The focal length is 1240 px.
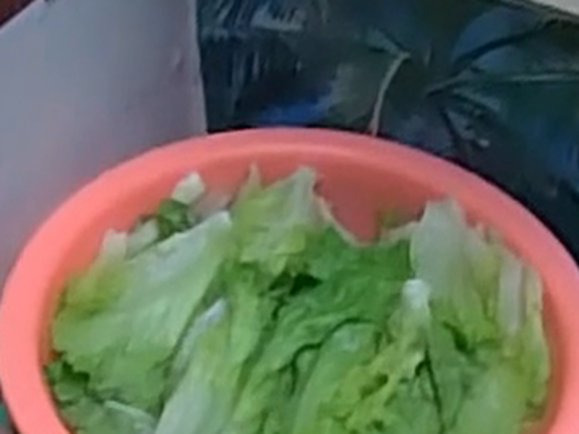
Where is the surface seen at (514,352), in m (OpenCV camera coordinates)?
(0.127, 0.077, 0.697)

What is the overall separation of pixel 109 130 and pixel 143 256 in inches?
4.56

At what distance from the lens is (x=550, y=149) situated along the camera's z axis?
0.75 meters

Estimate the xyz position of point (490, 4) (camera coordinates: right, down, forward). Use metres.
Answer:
(0.109, -0.115, 0.689)

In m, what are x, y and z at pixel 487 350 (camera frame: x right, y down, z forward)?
(0.112, 0.076, 0.701)

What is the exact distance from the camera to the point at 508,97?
0.74 meters

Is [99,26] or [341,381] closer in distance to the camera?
[341,381]

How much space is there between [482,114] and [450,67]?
37mm

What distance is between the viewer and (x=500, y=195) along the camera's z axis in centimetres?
78.0

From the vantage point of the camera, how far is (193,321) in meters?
0.71

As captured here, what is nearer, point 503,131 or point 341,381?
point 341,381

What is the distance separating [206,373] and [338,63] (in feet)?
0.75

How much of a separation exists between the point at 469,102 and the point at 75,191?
9.62 inches

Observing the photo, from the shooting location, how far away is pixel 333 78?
80.2 cm

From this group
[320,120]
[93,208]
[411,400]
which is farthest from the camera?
[320,120]

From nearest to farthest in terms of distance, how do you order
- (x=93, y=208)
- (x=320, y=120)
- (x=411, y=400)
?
(x=411, y=400), (x=93, y=208), (x=320, y=120)

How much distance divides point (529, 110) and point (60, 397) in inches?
12.57

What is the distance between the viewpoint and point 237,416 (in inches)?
26.11

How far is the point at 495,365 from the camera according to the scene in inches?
27.36

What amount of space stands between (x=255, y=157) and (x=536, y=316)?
211 mm

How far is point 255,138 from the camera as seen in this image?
806 mm

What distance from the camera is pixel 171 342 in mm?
699

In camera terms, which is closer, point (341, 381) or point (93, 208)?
point (341, 381)
